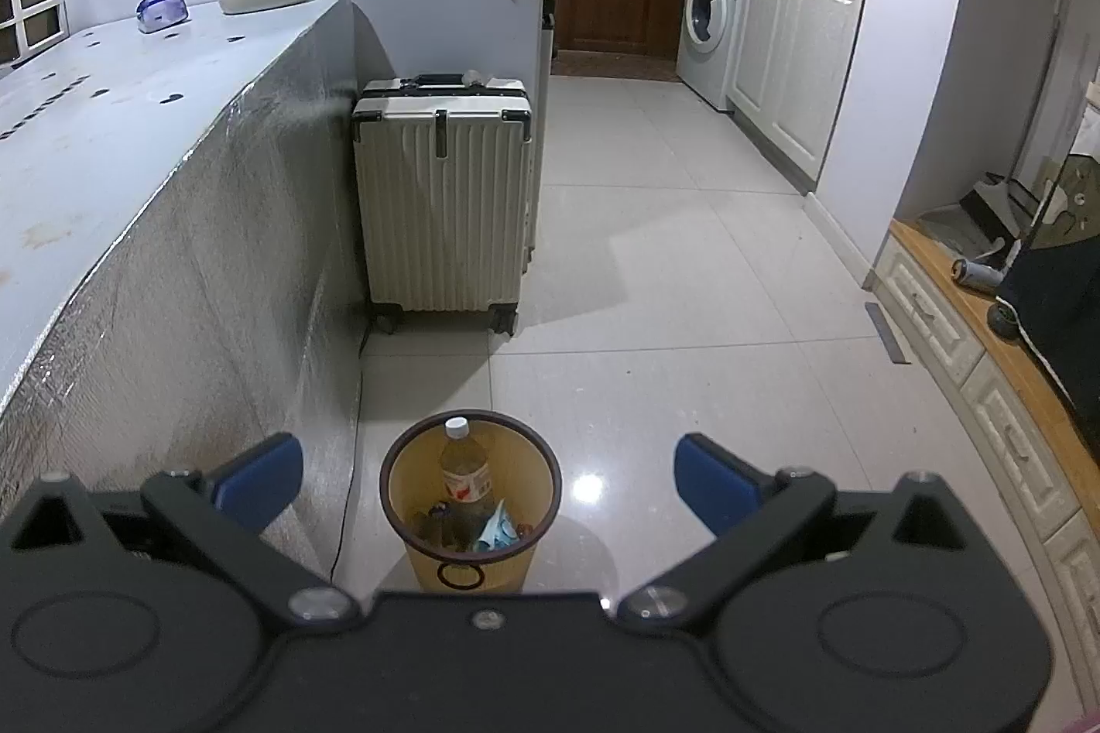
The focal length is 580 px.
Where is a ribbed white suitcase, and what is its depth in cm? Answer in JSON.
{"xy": [446, 193], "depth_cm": 113.9}
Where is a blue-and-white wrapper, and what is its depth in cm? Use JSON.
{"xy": [500, 525], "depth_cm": 83.2}
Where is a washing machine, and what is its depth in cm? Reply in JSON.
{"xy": [709, 18], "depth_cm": 251.3}
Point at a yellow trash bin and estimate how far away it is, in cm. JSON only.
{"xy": [471, 502], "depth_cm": 83.6}
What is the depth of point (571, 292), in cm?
149.4
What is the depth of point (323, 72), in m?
0.851
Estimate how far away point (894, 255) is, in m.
1.388
